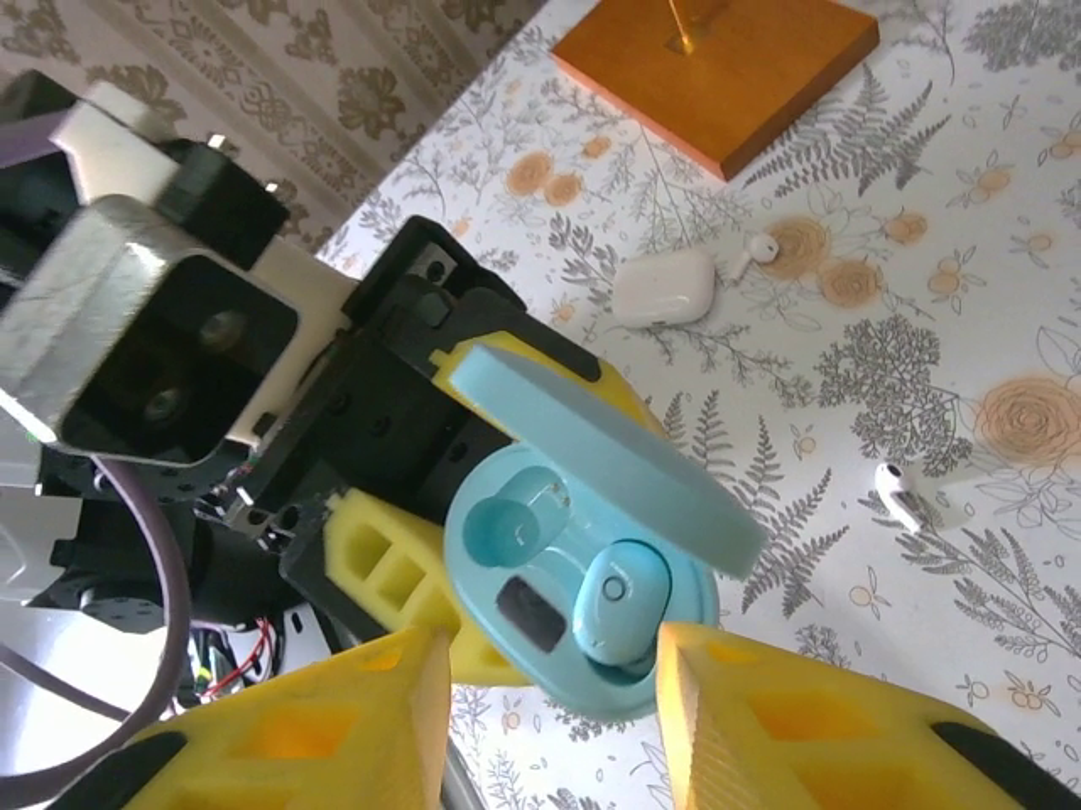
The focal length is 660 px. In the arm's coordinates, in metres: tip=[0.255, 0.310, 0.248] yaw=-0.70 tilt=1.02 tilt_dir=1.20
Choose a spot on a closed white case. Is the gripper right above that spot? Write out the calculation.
Closed white case: pixel (664, 287)
Spot straight below the gripper: (622, 672)
Offset right in the image ≈ -0.031 m (measured in the arm's xy plane; from this camera angle, the point appears right of the landing spot)
Offset up in the image ≈ 0.222 m
Image right, in the arm's axes = (cos(yaw), sin(yaw)) = (cos(-0.70), sin(-0.70)) = (0.765, -0.644)
Image up, in the arm's axes = (-sin(yaw), cos(yaw)) = (0.644, 0.765)
Move = offset right × image right + offset up × image up = -0.031 × (0.765, -0.644) + 0.222 × (0.644, 0.765) = (0.119, 0.190) m
Target = tip + move = (0.255, 0.310) + (0.119, 0.190) = (0.374, 0.500) m
Length of the move = √(0.119² + 0.190²) = 0.224 m
Lined up (within 0.02 m)? 0.224 ≥ 0.02, so no
